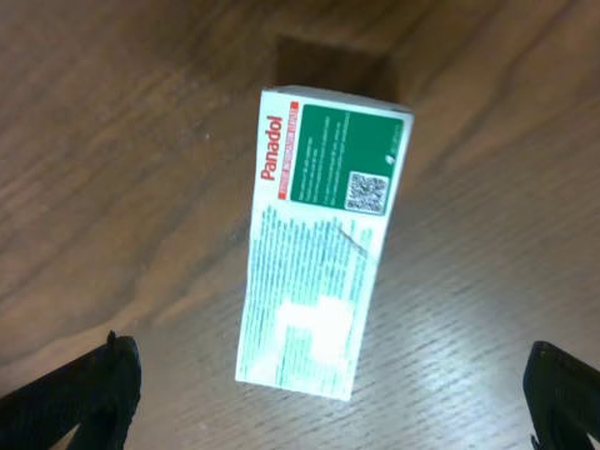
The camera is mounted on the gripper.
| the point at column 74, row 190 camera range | 19.0 cm |
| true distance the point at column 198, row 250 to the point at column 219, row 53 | 8.6 cm |
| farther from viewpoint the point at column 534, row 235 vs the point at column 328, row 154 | the point at column 534, row 235 |
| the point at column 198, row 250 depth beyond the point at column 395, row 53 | 3.8 cm |
